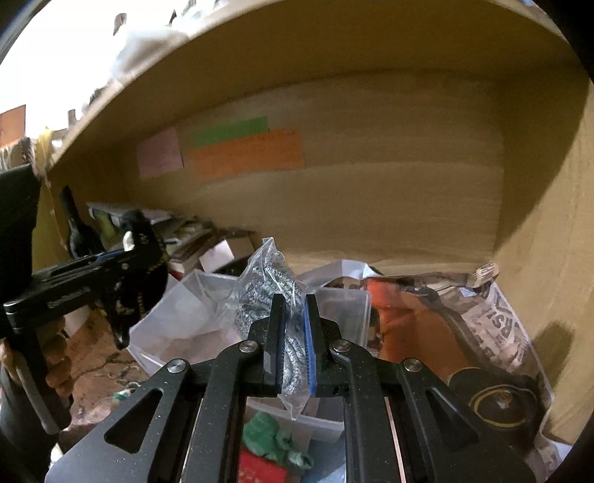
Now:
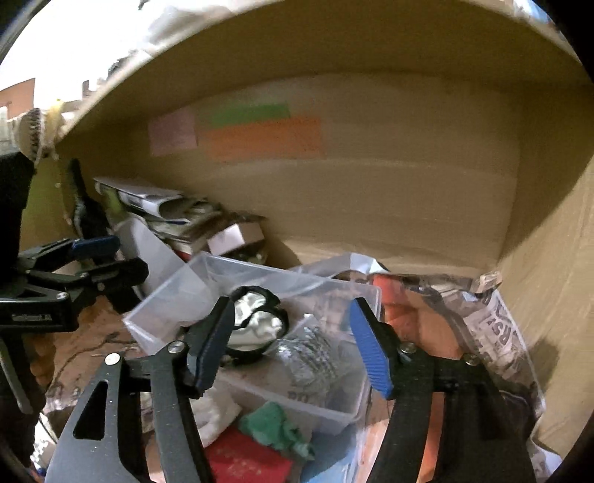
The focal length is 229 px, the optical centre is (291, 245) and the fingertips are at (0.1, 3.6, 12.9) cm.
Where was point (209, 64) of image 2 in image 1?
[186, 84]
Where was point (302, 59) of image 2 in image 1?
[274, 71]
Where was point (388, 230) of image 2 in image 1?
[377, 233]
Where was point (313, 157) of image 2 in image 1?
[295, 167]
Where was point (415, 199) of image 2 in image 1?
[402, 200]
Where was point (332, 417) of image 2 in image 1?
[325, 426]
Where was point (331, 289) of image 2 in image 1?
[325, 298]
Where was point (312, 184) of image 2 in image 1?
[297, 195]
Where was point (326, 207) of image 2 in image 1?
[314, 216]
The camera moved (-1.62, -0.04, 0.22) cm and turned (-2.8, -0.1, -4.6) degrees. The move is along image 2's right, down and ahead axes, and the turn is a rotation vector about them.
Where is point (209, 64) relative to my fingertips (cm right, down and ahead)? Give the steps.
Match in image 1: (186, 84)
Lens distortion: too large to triangulate
Depth ~ 16.8 cm
Right of the camera ~ -8.3 cm
Down from the camera ~ -18.4 cm
Offset = (right, down, depth) - fingertips = (-8.3, -18.4, 16.8) - (0.1, 3.6, 12.9) = (-8.4, -22.0, 3.9) cm
Would closing now pinch that exact spot? no
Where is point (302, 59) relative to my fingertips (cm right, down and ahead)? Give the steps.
Match in image 1: (274, 71)
Lens distortion: too large to triangulate
Depth ~ 19.3 cm
Right of the camera ~ 1.2 cm
Down from the camera ~ -20.8 cm
Offset = (right, down, depth) - fingertips = (1.2, -20.8, 19.3) - (0.1, 3.6, 12.9) = (1.1, -24.4, 6.4) cm
Would closing now pinch that exact spot? no
